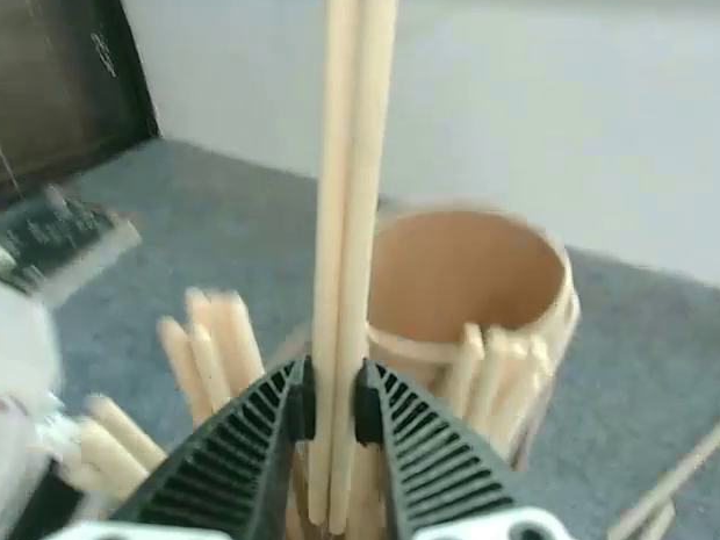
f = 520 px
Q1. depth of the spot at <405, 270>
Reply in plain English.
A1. The spot at <405, 270> is at a depth of 20.7 cm.

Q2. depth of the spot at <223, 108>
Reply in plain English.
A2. The spot at <223, 108> is at a depth of 63.1 cm.

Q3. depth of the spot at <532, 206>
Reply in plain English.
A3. The spot at <532, 206> is at a depth of 47.2 cm.

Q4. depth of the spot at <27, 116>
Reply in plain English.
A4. The spot at <27, 116> is at a depth of 60.0 cm.

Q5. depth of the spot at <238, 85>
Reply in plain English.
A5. The spot at <238, 85> is at a depth of 59.8 cm.

